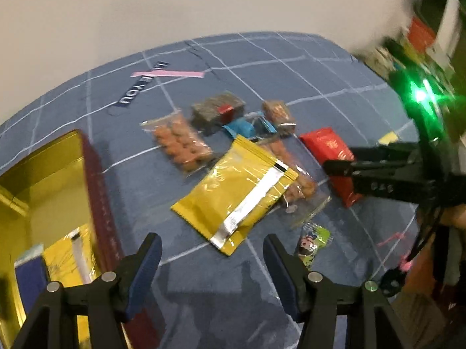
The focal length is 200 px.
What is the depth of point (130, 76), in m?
0.32
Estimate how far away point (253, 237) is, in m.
0.18
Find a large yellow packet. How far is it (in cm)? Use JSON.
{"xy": [247, 181], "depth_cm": 18.0}
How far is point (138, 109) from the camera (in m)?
0.27
